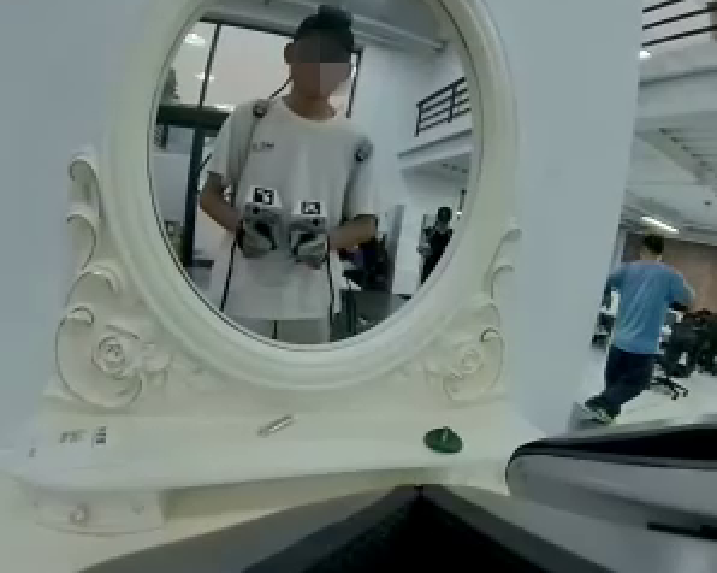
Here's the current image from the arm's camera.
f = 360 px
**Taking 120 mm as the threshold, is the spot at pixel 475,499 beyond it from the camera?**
No

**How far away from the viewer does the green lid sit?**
464 mm

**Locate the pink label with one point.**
Not found

